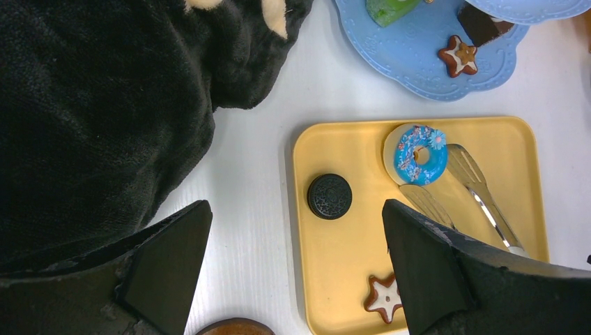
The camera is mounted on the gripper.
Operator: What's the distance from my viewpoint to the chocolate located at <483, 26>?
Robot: 345 millimeters
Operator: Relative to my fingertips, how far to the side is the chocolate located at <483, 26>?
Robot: Right: 216 millimeters
